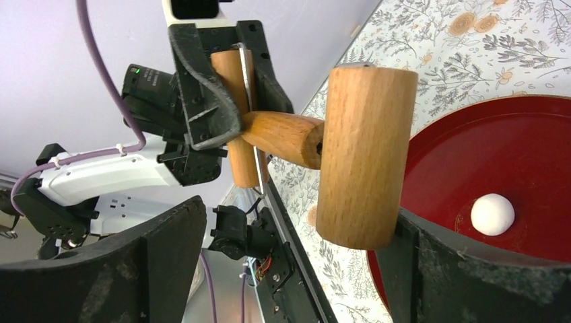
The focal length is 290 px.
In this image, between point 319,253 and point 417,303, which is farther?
point 319,253

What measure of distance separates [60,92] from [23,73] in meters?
0.068

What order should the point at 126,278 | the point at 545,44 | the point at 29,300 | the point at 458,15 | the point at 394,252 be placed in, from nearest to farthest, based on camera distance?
1. the point at 29,300
2. the point at 126,278
3. the point at 394,252
4. the point at 545,44
5. the point at 458,15

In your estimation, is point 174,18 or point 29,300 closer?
point 29,300

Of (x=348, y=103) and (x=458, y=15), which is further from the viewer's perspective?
(x=458, y=15)

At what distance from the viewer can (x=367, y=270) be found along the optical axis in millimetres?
427

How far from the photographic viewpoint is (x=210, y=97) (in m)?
0.216

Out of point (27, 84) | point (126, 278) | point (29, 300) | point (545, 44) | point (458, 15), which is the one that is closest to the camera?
point (29, 300)

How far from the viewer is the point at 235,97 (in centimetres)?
20.6

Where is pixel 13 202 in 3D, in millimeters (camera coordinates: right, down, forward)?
(-361, 50, 379)

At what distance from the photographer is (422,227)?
9.7 centimetres

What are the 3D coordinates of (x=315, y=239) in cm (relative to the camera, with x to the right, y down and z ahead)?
(5.0, 13.8, 53.5)

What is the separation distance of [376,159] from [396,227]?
3.2cm

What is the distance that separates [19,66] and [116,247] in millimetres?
750

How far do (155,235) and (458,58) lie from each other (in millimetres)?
493

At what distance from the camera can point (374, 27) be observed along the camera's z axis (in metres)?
0.635

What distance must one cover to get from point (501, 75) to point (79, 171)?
0.567m

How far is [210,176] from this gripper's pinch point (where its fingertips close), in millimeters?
247

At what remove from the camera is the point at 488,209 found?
30.3 centimetres

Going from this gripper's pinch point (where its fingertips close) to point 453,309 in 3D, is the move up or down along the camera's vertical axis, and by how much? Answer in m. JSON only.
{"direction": "down", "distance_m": 0.018}

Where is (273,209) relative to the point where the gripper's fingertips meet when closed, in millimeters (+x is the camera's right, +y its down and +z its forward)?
(-33, 85, 527)

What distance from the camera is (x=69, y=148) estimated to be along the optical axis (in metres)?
0.703

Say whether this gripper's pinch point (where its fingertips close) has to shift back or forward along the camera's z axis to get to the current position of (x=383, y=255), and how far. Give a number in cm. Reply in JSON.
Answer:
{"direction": "back", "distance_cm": 2.4}

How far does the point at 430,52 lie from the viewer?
19.06 inches

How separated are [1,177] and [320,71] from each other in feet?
2.728

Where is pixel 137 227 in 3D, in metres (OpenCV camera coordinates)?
(-0.051, 0.021, 0.098)

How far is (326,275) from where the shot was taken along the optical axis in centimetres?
48.4
